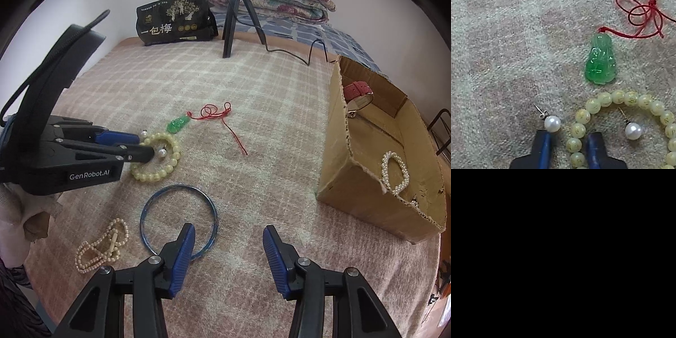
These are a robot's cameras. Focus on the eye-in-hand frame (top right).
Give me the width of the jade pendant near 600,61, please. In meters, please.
0.017 meters.
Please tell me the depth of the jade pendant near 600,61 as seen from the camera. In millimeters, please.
134 millimeters.
